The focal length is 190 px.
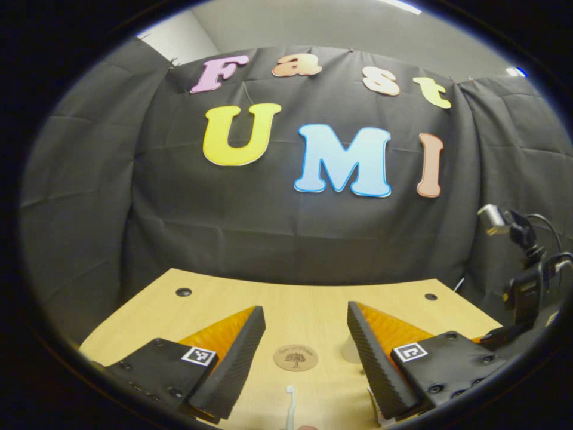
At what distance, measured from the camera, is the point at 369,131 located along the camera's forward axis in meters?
0.730

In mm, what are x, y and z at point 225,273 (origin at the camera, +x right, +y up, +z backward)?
(-295, -312, -845)

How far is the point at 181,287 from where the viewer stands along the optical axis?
59.8cm

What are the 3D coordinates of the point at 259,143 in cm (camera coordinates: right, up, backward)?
(-12.4, 35.5, -78.3)

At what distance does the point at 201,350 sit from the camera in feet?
0.213

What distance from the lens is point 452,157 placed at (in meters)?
0.684

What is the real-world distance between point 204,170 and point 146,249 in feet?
1.969

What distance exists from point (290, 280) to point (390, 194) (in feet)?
2.075

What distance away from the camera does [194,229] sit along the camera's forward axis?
2.716ft

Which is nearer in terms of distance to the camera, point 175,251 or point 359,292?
point 359,292

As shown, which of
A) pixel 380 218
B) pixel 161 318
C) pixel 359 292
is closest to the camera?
pixel 161 318

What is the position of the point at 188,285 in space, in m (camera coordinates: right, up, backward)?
(-0.385, -0.302, -0.621)

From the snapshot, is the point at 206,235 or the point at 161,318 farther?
the point at 206,235

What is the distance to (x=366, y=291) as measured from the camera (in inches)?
25.60

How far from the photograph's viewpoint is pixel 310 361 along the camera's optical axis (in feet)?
1.037

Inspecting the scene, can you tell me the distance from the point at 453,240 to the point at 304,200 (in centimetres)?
85.9

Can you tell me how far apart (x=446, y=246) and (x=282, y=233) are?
0.874 metres

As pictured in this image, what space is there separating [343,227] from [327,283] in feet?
1.031

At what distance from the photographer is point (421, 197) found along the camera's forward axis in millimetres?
730

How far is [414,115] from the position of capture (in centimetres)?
68.1

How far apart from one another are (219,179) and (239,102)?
0.441 meters

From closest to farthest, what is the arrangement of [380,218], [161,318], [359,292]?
[161,318] < [359,292] < [380,218]

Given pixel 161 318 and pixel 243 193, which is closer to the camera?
pixel 161 318
